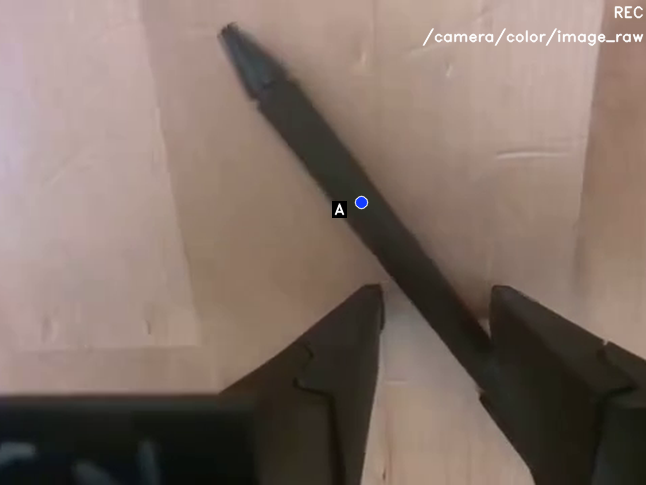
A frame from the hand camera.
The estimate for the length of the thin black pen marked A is 8.7 centimetres.
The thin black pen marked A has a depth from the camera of 8.5 centimetres.
